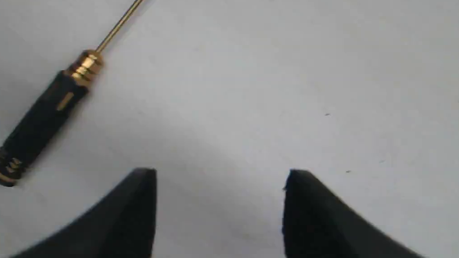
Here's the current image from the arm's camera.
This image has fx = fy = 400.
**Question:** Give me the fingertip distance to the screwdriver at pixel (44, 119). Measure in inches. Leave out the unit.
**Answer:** 5.5

